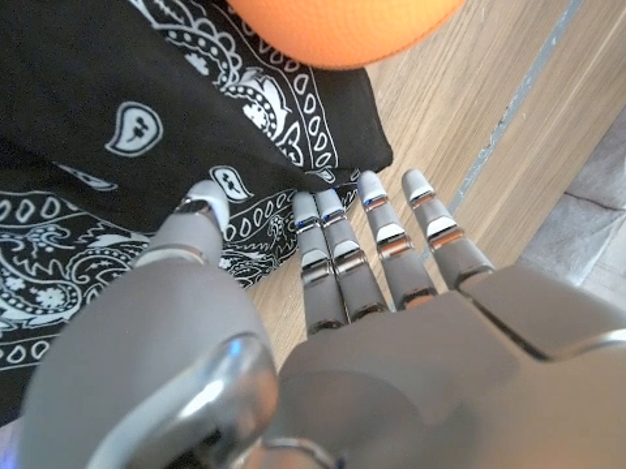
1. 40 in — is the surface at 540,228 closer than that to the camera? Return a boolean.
True
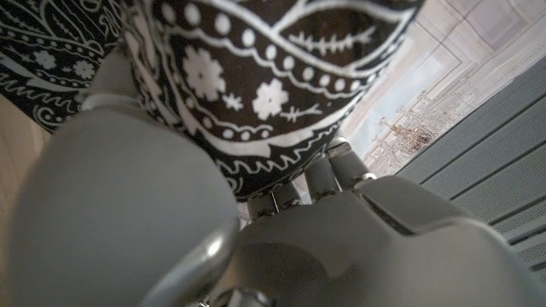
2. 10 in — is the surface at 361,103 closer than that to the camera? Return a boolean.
False
